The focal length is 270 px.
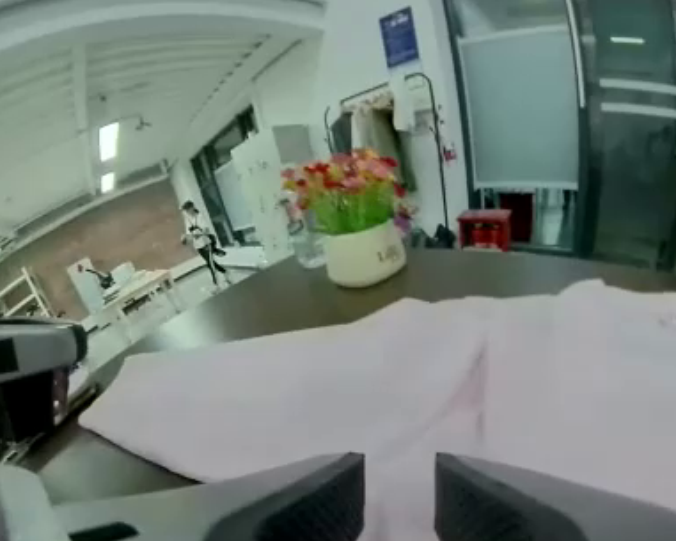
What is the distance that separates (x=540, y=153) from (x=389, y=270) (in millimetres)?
2154

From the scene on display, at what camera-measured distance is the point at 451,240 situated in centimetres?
199.6

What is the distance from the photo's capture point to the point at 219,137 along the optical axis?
490.7 cm

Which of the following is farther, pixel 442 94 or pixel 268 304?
pixel 442 94

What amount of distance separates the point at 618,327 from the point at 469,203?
7.618ft

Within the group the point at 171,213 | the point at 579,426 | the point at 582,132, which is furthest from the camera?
the point at 171,213

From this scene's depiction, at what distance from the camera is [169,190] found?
21.000ft

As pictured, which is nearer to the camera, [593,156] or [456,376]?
[456,376]

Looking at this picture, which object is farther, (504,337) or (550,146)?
(550,146)

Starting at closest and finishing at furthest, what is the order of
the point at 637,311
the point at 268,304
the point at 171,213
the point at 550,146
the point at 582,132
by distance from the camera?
the point at 637,311 < the point at 268,304 < the point at 582,132 < the point at 550,146 < the point at 171,213

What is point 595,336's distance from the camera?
15.3 cm

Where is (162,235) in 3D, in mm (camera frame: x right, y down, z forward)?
(-4302, -988, 6376)

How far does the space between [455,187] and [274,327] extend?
6.941 feet

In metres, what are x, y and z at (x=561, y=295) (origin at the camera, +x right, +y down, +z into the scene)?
(0.229, 0.016, 0.217)

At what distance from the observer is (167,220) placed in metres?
6.445

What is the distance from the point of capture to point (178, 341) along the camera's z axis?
399 millimetres

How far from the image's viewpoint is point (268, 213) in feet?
10.454

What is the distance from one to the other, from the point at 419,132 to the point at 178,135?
195.39 inches

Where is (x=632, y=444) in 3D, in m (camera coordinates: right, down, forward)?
(0.154, 0.086, 0.068)

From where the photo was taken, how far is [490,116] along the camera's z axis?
1871 millimetres

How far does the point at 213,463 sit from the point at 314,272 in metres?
0.385

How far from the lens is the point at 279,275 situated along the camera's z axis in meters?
0.561

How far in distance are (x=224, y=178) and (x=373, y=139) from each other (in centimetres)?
440.0
